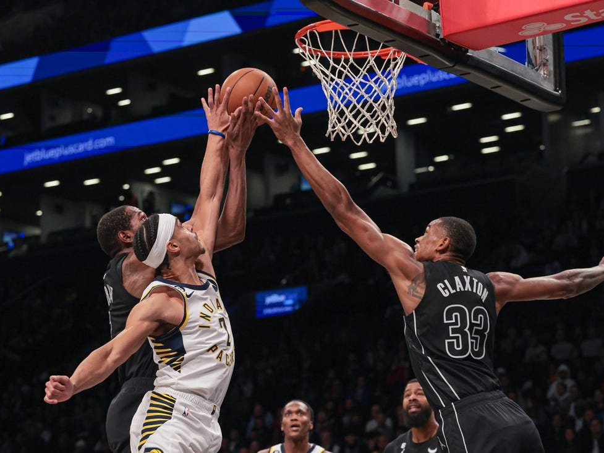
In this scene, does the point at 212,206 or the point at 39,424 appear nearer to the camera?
the point at 212,206

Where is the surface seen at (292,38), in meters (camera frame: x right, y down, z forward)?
(-0.25, -5.07, 24.40)

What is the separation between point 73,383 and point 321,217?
1909 cm

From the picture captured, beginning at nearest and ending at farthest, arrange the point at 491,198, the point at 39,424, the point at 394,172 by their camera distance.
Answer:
the point at 39,424, the point at 491,198, the point at 394,172

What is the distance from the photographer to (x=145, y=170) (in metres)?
28.0

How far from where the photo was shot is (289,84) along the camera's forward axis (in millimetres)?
23195

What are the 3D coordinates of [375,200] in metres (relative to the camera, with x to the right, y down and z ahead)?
(1.80, -0.64, 22.23)

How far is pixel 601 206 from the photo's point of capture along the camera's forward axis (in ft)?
58.4

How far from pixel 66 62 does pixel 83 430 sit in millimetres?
12722

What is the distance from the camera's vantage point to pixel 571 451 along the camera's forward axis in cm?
1063

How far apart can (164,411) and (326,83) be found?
250 centimetres

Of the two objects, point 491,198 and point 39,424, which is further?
point 491,198

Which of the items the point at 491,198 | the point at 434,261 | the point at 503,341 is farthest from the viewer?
the point at 491,198

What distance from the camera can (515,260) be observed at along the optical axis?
654 inches

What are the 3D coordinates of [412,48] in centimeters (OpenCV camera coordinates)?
(56, -91, 464)

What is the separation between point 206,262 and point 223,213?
1.81 feet

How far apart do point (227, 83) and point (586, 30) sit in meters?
15.3

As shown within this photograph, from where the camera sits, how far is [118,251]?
5047mm

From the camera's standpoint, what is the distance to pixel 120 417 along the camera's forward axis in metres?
4.59

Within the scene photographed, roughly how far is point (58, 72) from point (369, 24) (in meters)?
23.2

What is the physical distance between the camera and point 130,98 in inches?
1078

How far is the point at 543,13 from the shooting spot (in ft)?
14.6

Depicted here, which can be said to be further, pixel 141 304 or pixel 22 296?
pixel 22 296
